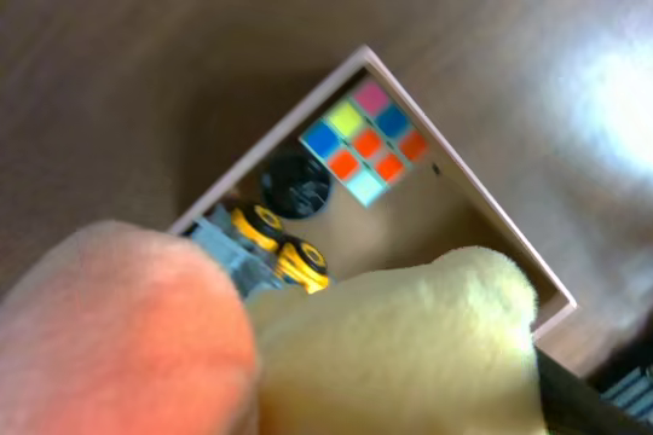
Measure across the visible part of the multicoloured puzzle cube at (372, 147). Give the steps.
Real span ≈ 5.8 cm
Edge pixels: (333, 105), (400, 178)
Span in the image = √((400 - 333)² + (178 - 105)²) = 99 px
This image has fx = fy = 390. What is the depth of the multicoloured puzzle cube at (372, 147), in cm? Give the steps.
Distance = focal length × real span / span in the image = 390 × 5.8 / 99 = 22.8 cm
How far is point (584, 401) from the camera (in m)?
0.062
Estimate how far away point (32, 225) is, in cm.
27.8
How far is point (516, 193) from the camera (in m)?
0.315
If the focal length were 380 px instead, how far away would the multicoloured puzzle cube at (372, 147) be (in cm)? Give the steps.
Distance = focal length × real span / span in the image = 380 × 5.8 / 99 = 22.3 cm
